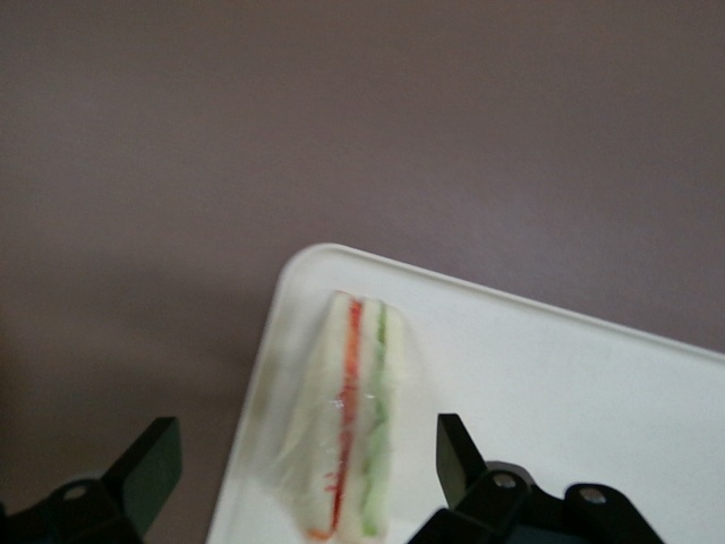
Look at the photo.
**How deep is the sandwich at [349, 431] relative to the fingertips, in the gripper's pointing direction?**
4.4 inches

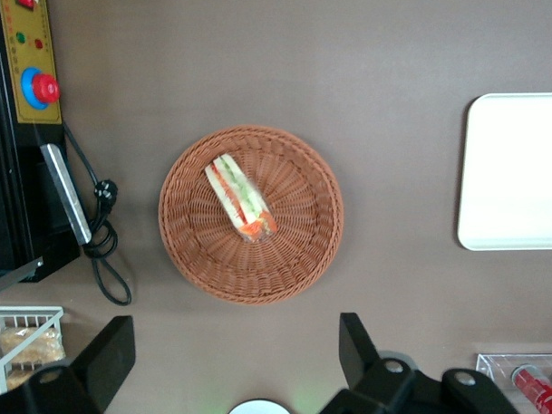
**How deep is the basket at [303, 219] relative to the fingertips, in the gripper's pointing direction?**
17.1 inches

